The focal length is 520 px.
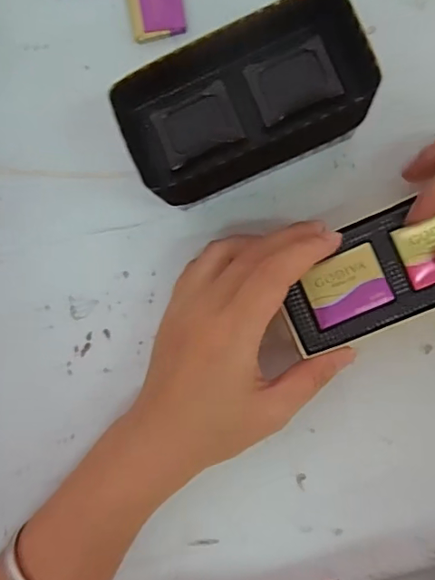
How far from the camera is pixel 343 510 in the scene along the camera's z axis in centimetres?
28.1

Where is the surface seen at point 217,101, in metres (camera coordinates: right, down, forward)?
(0.000, -0.092, 0.251)

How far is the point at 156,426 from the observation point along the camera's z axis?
0.25m

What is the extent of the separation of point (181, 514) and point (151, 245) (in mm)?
152

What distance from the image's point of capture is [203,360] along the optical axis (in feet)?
0.77

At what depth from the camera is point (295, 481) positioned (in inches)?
11.22

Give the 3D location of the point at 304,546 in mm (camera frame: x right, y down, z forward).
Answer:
(48, 140, 285)

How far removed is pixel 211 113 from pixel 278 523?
221mm

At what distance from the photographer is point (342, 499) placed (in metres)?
0.28

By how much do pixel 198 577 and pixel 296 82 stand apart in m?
0.27

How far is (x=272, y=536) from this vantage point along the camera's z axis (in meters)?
0.29

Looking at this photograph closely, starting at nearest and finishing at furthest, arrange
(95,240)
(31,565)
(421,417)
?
(31,565), (421,417), (95,240)

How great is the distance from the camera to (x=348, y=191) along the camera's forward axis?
283mm

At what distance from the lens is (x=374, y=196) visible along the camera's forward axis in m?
0.28

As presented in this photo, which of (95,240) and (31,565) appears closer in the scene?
(31,565)

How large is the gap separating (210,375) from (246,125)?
121mm

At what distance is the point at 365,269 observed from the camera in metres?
0.25

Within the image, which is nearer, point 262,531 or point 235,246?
point 235,246

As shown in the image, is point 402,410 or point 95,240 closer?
point 402,410

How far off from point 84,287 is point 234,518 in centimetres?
15.7

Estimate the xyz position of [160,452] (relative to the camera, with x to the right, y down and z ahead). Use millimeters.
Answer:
(-27, 78, 248)

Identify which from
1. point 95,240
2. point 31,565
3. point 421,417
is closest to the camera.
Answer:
point 31,565

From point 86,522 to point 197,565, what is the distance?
0.241ft
